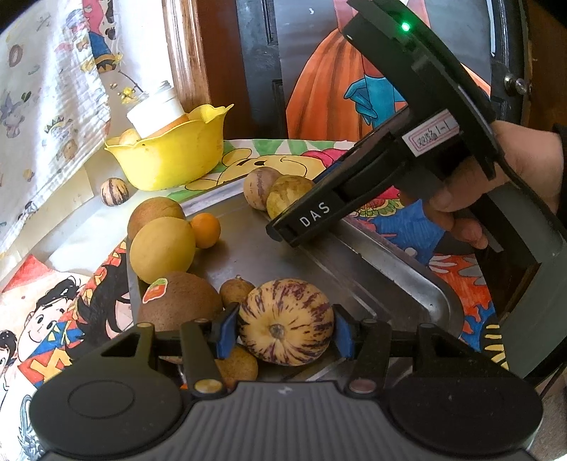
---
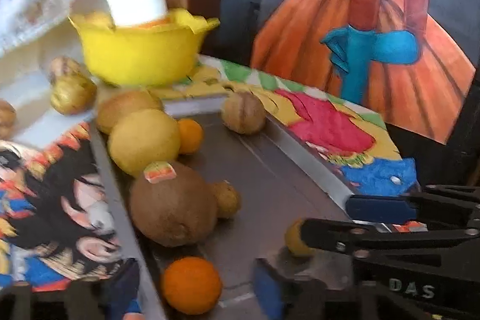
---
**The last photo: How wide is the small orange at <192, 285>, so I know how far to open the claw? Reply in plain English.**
The breadth of the small orange at <192, 285> is about 3.4 centimetres.

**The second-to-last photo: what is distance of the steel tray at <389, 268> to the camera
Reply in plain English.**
The camera is separated from the steel tray at <389, 268> by 19.3 centimetres.

